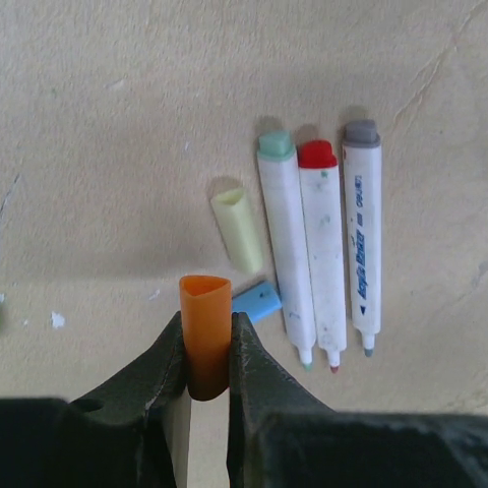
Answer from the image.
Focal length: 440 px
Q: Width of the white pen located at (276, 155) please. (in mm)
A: 12 millimetres
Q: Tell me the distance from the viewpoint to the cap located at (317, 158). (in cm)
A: 14 centimetres
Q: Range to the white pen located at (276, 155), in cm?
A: 14 centimetres
